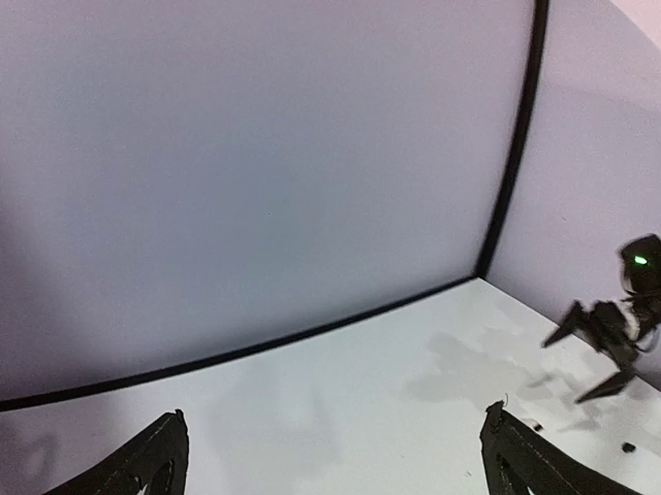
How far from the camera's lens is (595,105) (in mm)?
593

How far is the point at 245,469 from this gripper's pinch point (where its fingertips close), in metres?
0.35

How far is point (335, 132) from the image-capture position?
1.623ft

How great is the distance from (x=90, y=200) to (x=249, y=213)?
213 mm

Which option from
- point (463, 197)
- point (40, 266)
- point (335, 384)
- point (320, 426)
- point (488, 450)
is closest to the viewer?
point (488, 450)

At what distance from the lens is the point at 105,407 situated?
39.0 centimetres

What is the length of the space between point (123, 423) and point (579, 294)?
3.135ft

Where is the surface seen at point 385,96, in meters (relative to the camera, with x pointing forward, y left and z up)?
(0.515, -0.099, 0.240)

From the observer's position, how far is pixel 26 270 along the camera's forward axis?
0.33 meters

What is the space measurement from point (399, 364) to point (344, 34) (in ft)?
1.69

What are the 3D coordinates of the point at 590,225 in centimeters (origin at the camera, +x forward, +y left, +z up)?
(66.3, -62.4, 5.6)

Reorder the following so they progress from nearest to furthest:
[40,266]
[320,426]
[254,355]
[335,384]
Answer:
[40,266] → [320,426] → [335,384] → [254,355]

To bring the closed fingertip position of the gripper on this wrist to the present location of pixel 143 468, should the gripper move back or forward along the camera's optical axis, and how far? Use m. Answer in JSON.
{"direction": "back", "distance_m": 0.024}

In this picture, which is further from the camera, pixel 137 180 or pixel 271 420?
pixel 271 420

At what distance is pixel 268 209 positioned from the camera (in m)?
0.49

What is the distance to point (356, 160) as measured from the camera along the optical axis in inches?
21.21

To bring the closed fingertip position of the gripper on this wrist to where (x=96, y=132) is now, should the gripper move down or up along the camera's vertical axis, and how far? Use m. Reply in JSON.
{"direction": "up", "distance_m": 0.184}

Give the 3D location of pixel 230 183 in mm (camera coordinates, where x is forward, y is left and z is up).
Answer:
(443, 118, 86)

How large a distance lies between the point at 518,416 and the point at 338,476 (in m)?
0.30

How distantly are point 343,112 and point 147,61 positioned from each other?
0.916ft

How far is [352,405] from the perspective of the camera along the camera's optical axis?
46.9cm

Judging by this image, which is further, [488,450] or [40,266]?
[40,266]

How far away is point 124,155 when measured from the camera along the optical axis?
0.35 m

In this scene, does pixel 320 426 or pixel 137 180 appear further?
pixel 320 426

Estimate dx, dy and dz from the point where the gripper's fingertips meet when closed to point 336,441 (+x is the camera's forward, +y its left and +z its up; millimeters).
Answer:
(318, -15, -193)

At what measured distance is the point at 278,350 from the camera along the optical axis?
1.843 feet

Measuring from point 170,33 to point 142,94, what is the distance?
3.02 inches
